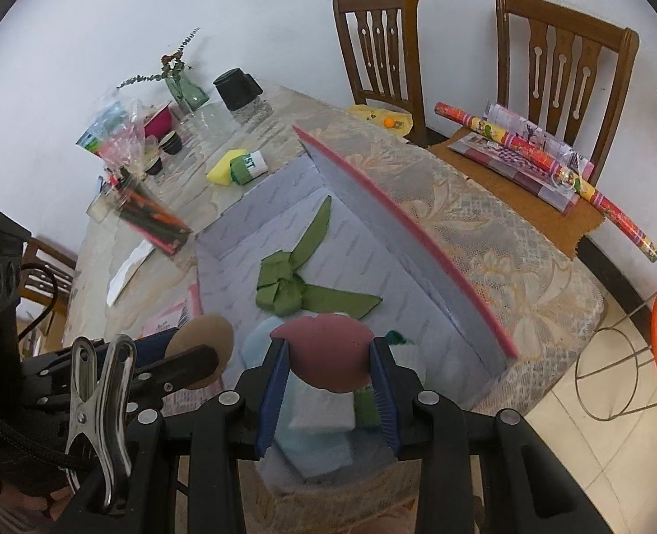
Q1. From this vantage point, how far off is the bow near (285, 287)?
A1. 24.7 cm.

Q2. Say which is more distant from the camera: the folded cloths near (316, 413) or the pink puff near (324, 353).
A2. The folded cloths.

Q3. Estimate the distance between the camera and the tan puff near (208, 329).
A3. 15.4 cm.

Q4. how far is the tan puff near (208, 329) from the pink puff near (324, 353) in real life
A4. 8.1 cm.

